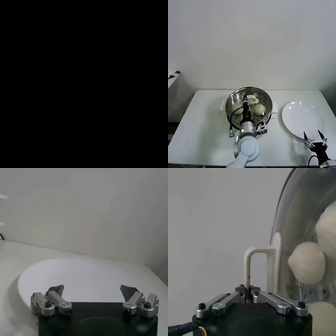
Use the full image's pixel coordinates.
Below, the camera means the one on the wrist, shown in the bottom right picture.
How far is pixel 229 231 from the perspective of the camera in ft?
1.651

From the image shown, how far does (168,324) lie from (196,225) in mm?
405

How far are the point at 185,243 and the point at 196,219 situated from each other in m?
0.089

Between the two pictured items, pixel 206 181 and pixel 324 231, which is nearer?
pixel 324 231

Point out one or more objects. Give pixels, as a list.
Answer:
- glass lid (306, 223)

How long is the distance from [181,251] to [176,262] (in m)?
0.045

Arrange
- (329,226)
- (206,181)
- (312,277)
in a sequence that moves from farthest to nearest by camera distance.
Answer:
(206,181)
(312,277)
(329,226)

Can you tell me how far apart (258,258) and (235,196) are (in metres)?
0.221

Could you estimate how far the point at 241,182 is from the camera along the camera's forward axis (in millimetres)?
467

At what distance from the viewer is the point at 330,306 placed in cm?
23.6

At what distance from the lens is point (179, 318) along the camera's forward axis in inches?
21.82

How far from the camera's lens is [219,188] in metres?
0.466

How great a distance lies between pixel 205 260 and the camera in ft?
1.697

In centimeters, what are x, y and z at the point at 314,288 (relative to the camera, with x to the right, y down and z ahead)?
(11.7, 6.8, 29.2)

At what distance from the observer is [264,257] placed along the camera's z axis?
21.06 inches

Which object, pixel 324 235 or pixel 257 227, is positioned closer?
pixel 324 235

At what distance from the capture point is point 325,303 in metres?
0.242

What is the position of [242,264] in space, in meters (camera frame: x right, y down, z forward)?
(-0.036, 0.044, 0.532)
